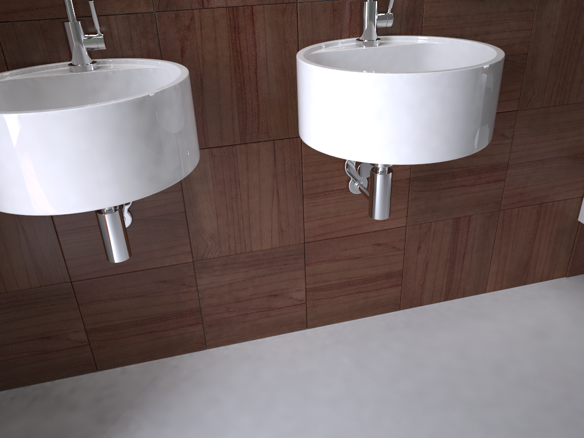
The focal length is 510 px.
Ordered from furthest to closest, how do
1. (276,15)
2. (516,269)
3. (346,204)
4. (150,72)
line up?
(516,269) > (346,204) > (276,15) > (150,72)

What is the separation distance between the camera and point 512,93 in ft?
4.57

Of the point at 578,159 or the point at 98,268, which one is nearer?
the point at 98,268

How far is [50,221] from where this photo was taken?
1231mm

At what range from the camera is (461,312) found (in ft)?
5.38

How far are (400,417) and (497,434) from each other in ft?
0.76

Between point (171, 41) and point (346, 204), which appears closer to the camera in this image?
point (171, 41)

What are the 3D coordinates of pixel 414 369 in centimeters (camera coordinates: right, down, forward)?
(35, 42, 143)

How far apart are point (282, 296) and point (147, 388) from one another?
46 centimetres

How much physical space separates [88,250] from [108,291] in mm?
134

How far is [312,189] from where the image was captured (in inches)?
54.0

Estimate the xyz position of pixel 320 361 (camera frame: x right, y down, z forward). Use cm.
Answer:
(8, 42, 147)

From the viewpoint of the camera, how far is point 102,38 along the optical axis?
1022 millimetres

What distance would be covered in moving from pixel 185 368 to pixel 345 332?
496mm

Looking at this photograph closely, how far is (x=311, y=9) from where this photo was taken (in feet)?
3.80

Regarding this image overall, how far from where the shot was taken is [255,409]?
1328mm

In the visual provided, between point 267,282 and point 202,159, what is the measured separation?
424mm

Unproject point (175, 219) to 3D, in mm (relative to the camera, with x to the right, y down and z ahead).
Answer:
(-302, 2, 1310)

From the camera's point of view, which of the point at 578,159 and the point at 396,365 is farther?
the point at 578,159

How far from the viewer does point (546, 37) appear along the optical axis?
1343 mm

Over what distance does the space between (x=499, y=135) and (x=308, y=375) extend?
87cm

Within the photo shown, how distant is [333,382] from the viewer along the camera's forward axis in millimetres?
1399

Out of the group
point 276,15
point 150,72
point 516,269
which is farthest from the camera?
point 516,269
